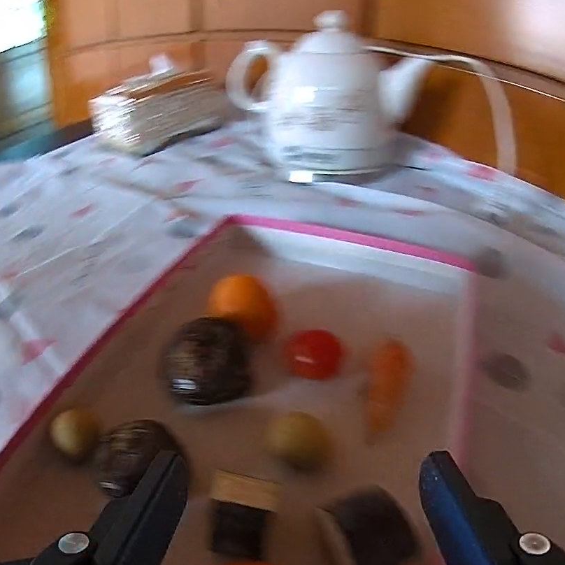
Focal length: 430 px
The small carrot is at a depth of 21.8 centimeters.
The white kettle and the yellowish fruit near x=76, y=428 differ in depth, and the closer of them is the yellowish fruit.
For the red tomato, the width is 2.9 centimeters.
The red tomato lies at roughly 21.8 centimeters from the camera.
